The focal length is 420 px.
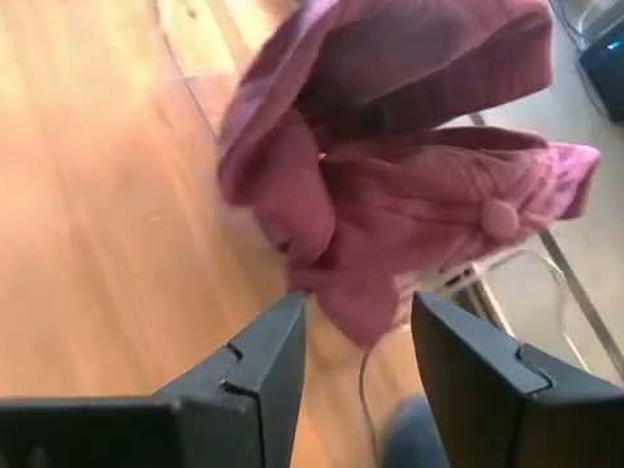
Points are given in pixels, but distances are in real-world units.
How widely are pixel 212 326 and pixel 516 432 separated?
249 millimetres

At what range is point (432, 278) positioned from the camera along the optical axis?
0.355 metres

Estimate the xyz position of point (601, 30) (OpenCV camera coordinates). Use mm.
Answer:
(1500, -1055, 2121)

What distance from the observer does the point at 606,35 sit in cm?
205.2

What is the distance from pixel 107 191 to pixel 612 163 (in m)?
2.253

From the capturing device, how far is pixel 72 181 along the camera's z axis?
291mm

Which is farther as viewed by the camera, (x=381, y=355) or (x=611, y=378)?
(x=611, y=378)

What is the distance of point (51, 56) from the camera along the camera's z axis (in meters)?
0.320

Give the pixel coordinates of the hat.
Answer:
(410, 195)

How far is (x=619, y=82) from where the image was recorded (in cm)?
201.1

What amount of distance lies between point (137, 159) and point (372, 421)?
0.256 m

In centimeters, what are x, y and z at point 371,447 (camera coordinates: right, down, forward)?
(4.2, 15.0, 29.3)

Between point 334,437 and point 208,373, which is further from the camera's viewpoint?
point 334,437

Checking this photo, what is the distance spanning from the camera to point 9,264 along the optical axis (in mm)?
259

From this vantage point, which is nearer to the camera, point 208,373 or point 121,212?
point 208,373

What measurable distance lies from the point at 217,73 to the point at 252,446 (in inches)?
14.07

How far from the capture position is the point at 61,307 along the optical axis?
0.260 m

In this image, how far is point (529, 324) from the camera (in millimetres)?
1419
